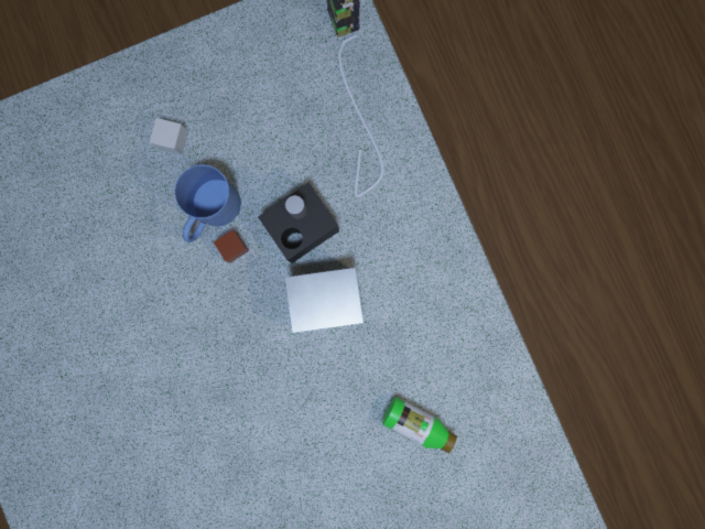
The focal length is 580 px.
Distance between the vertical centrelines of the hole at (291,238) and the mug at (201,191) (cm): 14.2
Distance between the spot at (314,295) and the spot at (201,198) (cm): 25.7
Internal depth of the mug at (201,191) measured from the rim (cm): 9.2
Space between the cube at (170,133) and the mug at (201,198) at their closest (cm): 6.0
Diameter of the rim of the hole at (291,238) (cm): 3.2
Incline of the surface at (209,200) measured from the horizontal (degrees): 0
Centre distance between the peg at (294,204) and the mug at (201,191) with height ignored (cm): 13.8
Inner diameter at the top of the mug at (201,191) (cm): 7.6
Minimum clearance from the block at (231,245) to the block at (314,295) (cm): 8.2
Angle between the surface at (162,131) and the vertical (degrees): 90
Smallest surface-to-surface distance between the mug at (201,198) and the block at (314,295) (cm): 13.3
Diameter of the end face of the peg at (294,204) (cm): 2.6
